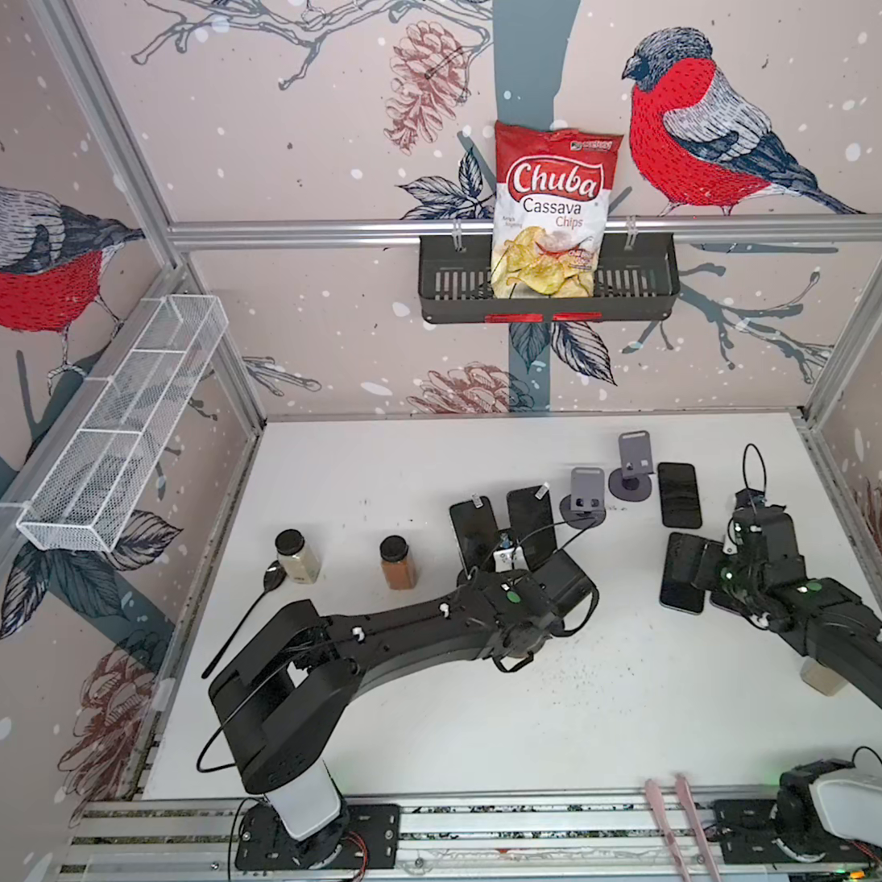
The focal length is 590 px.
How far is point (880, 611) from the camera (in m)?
0.96
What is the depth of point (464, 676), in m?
0.89
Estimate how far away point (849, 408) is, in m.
1.19
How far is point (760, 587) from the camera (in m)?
0.69
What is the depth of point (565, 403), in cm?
126.0
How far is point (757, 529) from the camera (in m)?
0.68
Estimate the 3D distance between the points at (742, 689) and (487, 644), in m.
0.50
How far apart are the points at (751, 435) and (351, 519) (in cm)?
82.3
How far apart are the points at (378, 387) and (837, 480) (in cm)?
95.9
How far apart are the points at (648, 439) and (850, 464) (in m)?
0.44
